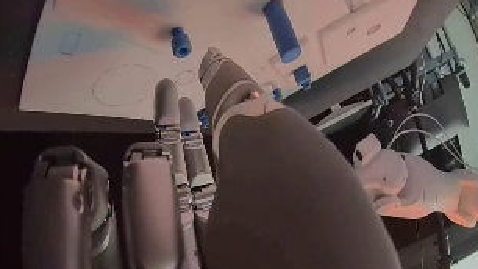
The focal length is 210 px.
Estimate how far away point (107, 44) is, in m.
0.127
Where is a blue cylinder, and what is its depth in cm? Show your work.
Pixel: (280, 25)
Endpoints: (270, 2), (293, 60)
Span in the image = √((293 − 270)² + (60 − 2)²) = 62 px
True span ≈ 4.4 cm
Depth = focal length × true span ÷ span in the image = 210 × 4.4 ÷ 62 = 14.9 cm
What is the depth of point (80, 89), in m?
0.152
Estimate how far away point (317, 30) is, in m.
0.219
